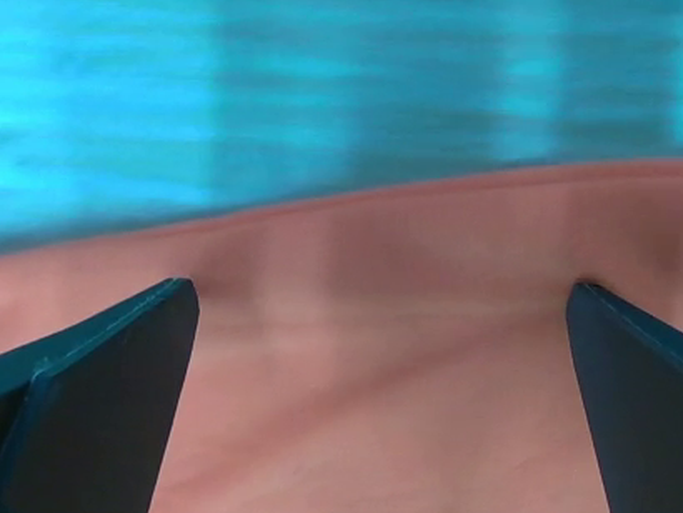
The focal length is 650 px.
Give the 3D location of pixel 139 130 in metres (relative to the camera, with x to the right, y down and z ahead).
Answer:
(-0.051, -0.032, 0.167)

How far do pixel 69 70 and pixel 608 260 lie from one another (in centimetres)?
14.0

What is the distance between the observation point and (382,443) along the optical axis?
0.572ft

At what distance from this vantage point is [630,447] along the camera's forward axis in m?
0.11

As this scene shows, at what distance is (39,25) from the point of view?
0.17 metres

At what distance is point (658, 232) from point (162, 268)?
0.405 feet

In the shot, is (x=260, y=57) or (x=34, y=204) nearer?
(x=260, y=57)

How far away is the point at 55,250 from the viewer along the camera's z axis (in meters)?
0.19

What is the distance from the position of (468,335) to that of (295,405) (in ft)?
0.17

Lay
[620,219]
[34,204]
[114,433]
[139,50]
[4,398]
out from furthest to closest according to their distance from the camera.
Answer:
[34,204] → [139,50] → [620,219] → [114,433] → [4,398]

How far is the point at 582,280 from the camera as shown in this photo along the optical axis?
146 millimetres

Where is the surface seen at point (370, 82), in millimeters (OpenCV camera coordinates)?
(7, -40, 147)

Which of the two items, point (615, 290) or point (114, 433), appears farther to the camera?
point (615, 290)

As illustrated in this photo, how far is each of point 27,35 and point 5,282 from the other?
71 mm

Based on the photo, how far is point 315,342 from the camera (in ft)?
0.56

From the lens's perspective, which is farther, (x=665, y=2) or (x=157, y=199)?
(x=157, y=199)

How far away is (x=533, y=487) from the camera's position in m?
0.17

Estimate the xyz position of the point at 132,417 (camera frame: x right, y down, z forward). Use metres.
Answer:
(-0.037, 0.028, 0.119)

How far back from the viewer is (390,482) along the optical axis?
0.18 m

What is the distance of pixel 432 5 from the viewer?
13.8 centimetres

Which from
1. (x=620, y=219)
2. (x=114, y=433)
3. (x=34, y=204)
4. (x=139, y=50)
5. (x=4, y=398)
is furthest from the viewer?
(x=34, y=204)

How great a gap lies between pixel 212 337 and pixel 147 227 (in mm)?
34

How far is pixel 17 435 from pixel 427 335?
0.10 metres
